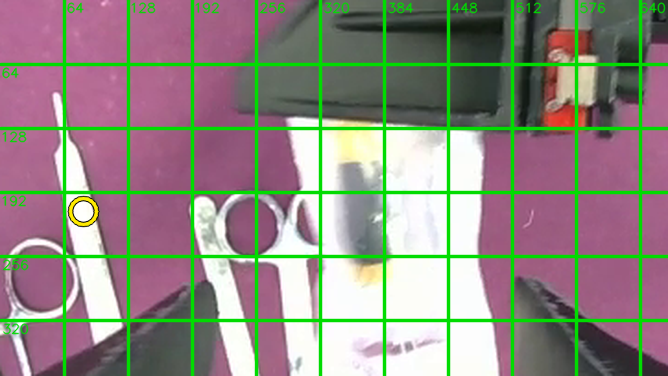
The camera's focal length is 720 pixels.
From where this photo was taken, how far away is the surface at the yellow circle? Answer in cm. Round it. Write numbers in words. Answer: twenty-six centimetres
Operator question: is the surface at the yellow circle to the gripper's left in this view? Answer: yes
